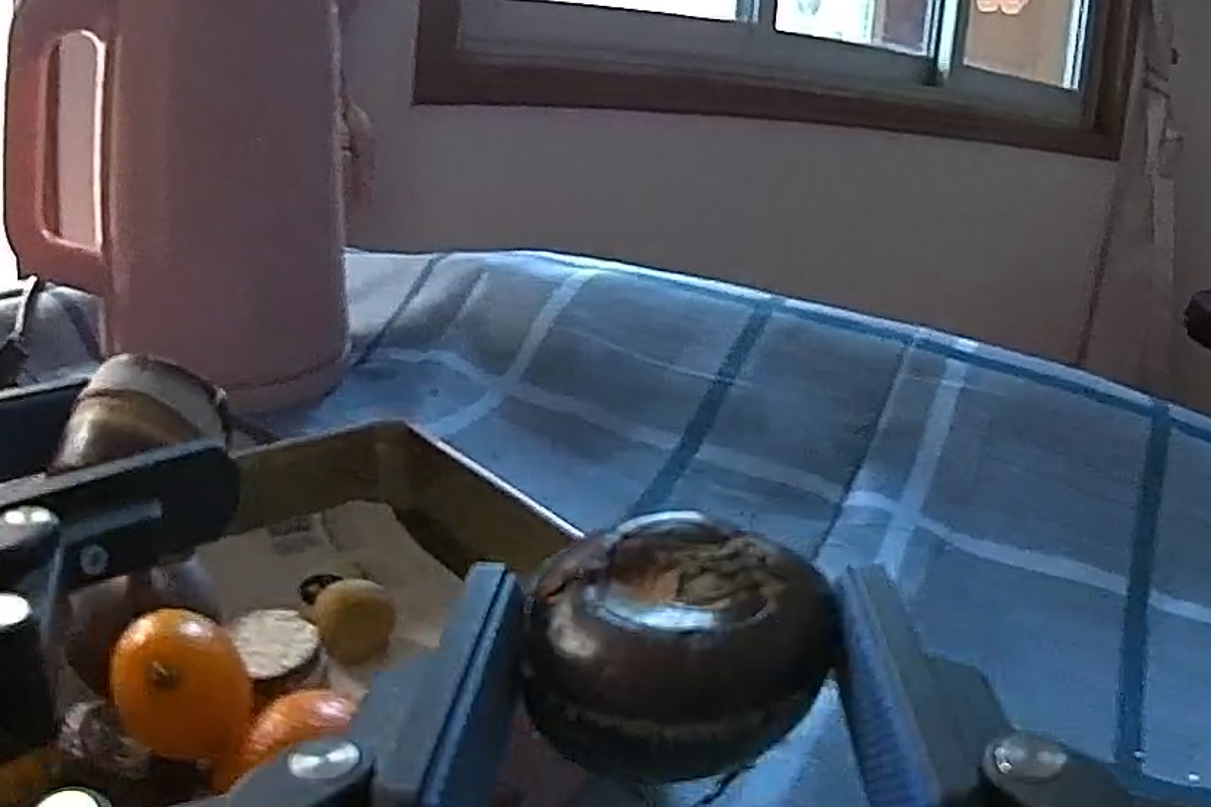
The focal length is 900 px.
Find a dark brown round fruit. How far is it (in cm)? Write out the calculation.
Location: (677, 636)
Endpoints: (529, 628), (830, 670)
Size in the image = sqrt((830 - 529)^2 + (670 - 628)^2) = 304 px
Actual size ≈ 3.9 cm
Distance = focal length * actual size / size in the image = 900 * 3.9 / 304 = 11.5 cm
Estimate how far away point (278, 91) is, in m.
0.39
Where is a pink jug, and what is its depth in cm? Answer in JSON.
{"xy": [213, 259], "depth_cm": 39.1}
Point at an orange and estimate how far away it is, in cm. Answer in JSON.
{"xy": [180, 683], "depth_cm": 16.5}
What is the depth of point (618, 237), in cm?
142.6
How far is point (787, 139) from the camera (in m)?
1.55
